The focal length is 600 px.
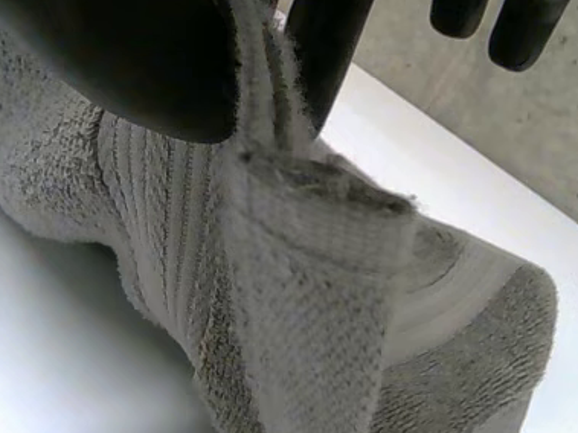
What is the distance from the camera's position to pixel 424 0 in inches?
28.88

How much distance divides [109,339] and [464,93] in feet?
1.84

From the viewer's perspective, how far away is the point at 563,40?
64.2cm

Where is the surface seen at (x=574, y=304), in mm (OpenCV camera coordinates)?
(236, 73, 504)

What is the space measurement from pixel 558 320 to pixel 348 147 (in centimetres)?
23.4

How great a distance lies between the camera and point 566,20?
63.6 centimetres

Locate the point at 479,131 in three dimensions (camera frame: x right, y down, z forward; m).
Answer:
(0.226, -0.101, 0.713)

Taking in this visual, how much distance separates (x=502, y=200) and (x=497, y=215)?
43mm

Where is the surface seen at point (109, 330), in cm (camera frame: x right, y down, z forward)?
(-8.9, 5.6, 29.7)

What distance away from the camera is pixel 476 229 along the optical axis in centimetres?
54.1

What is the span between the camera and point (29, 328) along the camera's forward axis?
0.28m

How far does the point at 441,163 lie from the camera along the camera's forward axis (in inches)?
25.07

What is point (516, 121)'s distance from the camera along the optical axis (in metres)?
0.69

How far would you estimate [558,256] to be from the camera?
56.3 centimetres

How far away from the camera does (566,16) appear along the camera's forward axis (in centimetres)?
63.5
